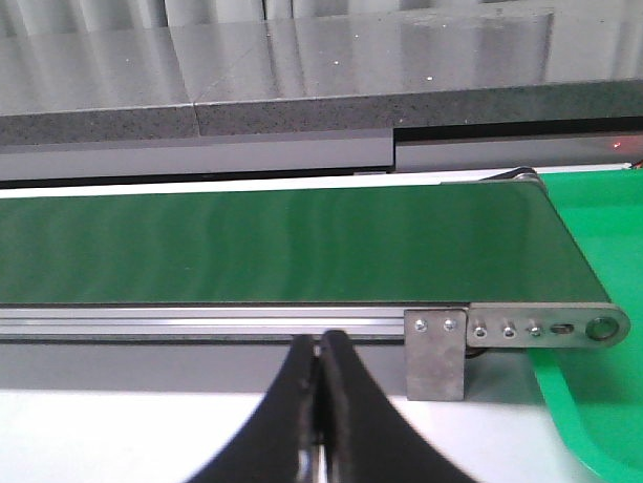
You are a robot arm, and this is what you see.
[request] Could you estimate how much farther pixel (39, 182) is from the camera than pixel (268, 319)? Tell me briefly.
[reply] The additional distance from the camera to pixel (39, 182), beyond pixel (268, 319), is 344 mm.
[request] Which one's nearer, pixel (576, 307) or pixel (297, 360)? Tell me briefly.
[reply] Measured from the camera, the closer of pixel (576, 307) and pixel (297, 360) is pixel (297, 360).
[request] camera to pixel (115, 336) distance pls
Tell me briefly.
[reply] Pixel (115, 336) sits 318 mm from the camera.
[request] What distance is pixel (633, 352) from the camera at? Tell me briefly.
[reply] Pixel (633, 352) appears at a camera distance of 335 mm.
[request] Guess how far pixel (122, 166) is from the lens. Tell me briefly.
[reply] In this image, the depth of pixel (122, 166) is roughly 626 mm.
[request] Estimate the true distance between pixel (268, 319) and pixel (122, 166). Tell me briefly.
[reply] The straight-line distance between pixel (268, 319) and pixel (122, 166) is 412 mm.
